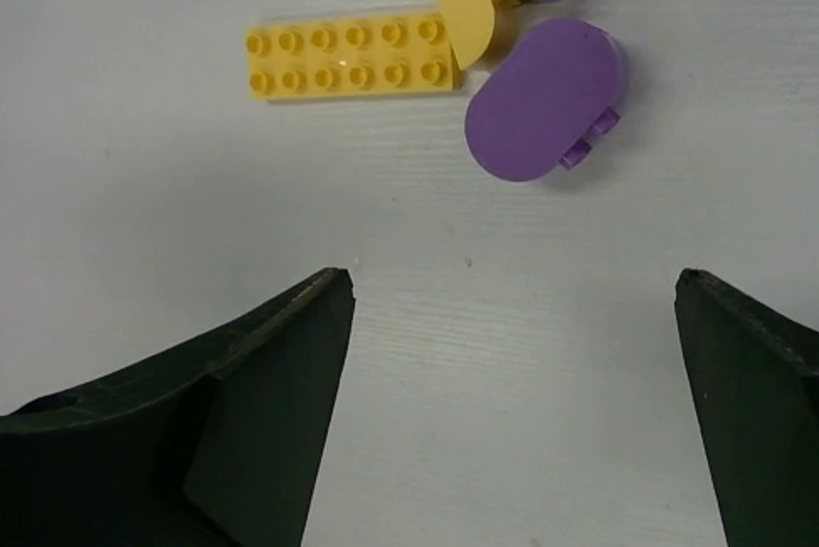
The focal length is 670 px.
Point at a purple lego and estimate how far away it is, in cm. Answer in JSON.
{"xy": [552, 96], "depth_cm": 23.0}
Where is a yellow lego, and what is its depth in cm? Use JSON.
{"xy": [391, 54], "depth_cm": 26.6}
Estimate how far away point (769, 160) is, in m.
0.240
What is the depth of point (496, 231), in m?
0.274
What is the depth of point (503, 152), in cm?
23.7
